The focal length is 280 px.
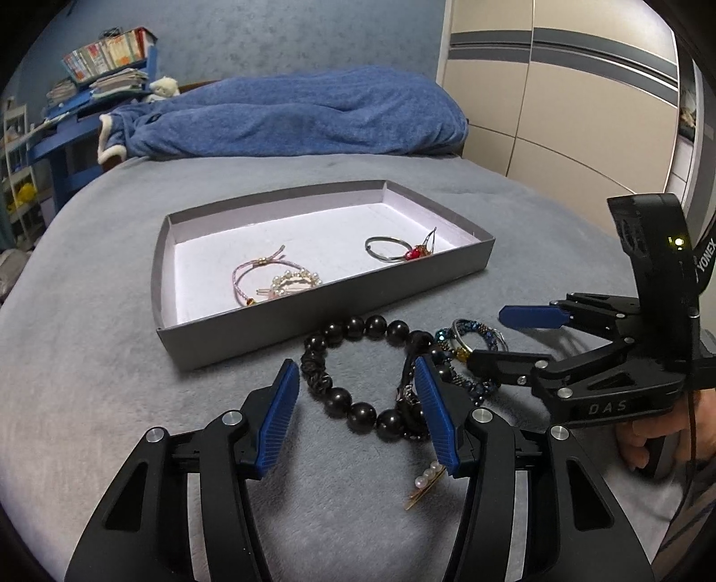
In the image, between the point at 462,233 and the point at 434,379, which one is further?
the point at 462,233

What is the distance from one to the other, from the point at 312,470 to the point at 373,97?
113.4 cm

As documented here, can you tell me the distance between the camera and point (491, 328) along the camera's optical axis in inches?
7.67

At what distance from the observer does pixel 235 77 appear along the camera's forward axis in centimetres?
81.7

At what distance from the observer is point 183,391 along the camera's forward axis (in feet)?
0.42

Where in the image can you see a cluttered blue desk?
[81,103]

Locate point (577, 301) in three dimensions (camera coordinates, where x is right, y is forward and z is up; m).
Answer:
(0.175, 0.169, -0.005)

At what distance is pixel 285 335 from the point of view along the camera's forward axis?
163mm

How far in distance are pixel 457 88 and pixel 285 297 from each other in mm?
2076

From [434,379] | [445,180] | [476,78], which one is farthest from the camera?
[476,78]

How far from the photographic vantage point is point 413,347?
0.16 m

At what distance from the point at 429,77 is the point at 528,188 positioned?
58.68 inches

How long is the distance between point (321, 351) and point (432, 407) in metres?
0.09

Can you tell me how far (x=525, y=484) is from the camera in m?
0.10

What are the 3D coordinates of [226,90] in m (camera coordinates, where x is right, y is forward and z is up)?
(-0.539, 0.795, 0.839)

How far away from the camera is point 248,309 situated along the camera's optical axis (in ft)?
0.45

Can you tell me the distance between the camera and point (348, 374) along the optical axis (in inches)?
6.09

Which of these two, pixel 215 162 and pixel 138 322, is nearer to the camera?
pixel 138 322

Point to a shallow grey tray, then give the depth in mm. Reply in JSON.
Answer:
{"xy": [313, 309], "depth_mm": 163}

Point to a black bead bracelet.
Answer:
[354, 372]

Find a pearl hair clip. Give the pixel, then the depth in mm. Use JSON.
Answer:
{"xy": [425, 484], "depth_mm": 101}

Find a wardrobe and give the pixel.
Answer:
(560, 103)

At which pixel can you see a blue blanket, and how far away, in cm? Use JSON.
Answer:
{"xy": [287, 117], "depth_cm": 75.6}
